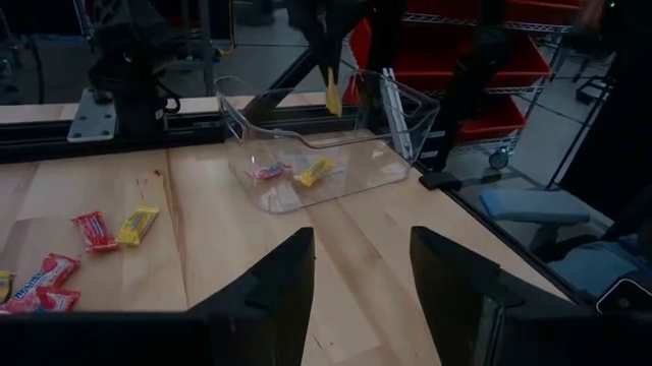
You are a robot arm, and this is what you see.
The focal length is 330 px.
Let me know the depth of pixel [400, 272]. Use cm. Leave out the unit.
Answer:
32.0
how far away is pixel [367, 233] from the camera in this shot
Use cm. Leave out the unit.
Answer:
36.1
I need the depth offset of pixel [490, 127] relative to pixel [339, 174], please. Use cm. Leave out the unit.
Answer:
165.3
If I'm looking through this camera, how far away is pixel [536, 78]? Use cm. Leave out the unit.
Answer:
193.0
What's the camera's distance to pixel [23, 283]? Use cm. Leave out the unit.
Answer:
26.1
Give me the depth of pixel [177, 236]. Use cm. Leave out the unit.
Answer:
32.4
